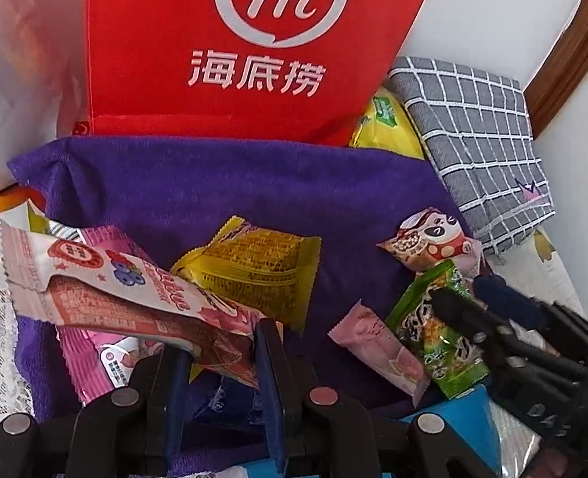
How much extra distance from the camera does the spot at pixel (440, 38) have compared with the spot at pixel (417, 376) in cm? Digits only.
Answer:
18.1
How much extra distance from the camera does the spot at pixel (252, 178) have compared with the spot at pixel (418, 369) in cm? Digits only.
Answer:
7.6
